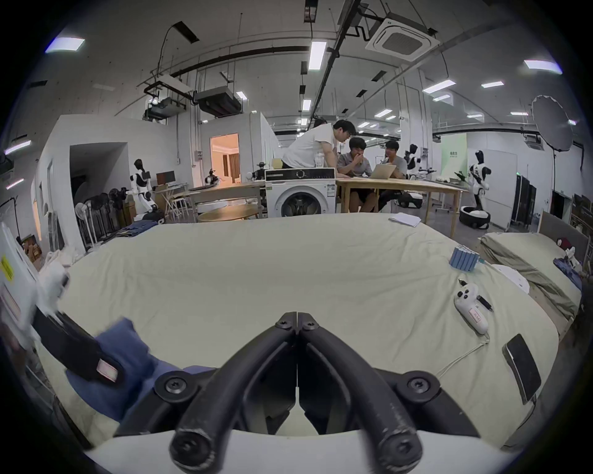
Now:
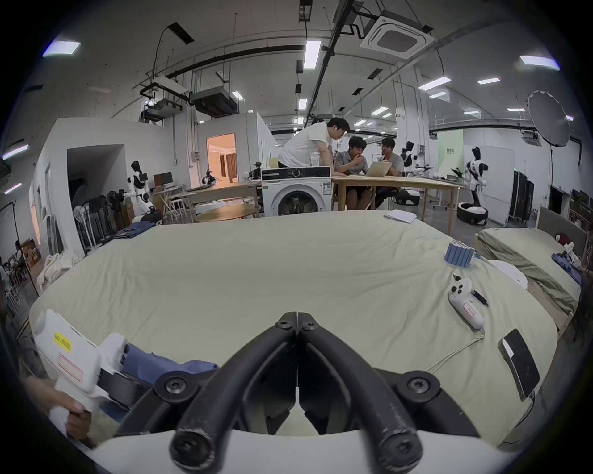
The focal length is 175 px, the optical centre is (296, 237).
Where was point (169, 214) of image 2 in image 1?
[171, 213]
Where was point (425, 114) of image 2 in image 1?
[428, 117]
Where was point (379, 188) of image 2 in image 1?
[382, 191]
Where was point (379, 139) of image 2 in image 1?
[382, 141]
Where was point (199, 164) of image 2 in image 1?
[202, 163]
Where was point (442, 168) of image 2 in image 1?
[445, 172]
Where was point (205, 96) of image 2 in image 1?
[209, 95]
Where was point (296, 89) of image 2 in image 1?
[301, 91]
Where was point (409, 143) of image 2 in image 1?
[412, 146]
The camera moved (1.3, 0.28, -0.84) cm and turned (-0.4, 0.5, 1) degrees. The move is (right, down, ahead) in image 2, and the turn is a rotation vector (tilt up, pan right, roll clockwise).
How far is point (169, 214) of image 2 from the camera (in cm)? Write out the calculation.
In image 1: (171, 213)
Lens distortion: too large to triangulate
Depth ≈ 383.5 cm
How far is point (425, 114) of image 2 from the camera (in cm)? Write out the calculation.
In image 1: (428, 117)
Lens distortion: too large to triangulate
Depth ≈ 414.3 cm
